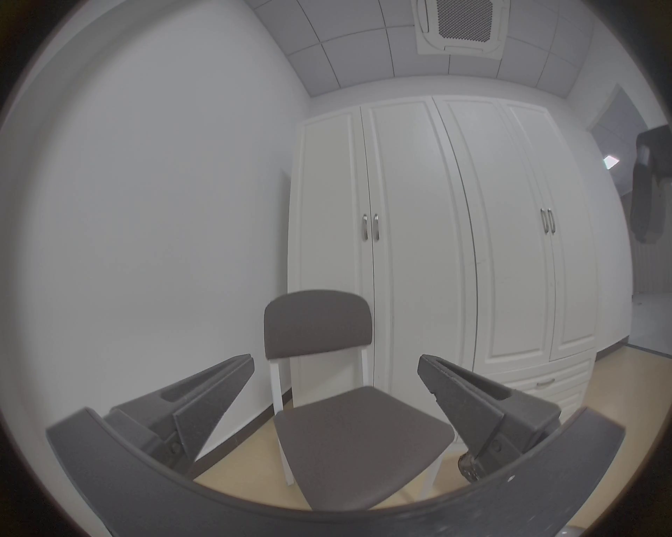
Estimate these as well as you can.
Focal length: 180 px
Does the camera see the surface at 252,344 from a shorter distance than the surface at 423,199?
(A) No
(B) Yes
(A)
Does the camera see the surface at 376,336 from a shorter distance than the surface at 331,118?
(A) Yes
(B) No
(A)
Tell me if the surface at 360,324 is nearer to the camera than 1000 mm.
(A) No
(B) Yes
(B)
